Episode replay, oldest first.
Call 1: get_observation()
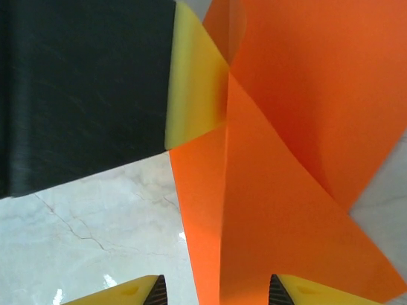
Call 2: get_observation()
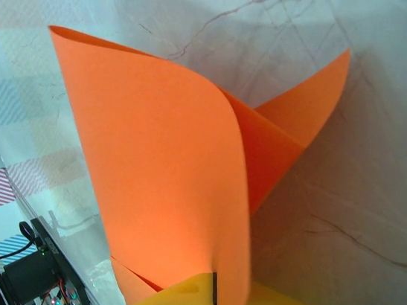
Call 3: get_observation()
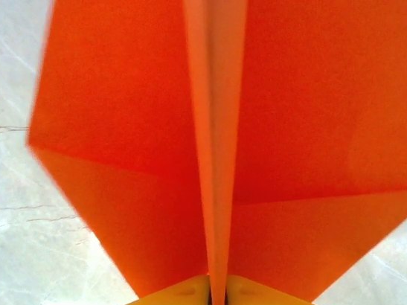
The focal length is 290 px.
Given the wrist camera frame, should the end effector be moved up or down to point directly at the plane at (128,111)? Up
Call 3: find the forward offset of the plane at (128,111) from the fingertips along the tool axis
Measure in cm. 1.6 cm
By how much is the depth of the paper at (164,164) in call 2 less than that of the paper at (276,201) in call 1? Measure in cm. 2.8 cm
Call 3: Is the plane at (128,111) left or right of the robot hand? Left
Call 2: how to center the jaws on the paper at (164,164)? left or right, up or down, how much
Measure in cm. 1.6 cm left / 3.8 cm up
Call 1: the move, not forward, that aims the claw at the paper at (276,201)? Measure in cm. 2.3 cm right / 1.4 cm up
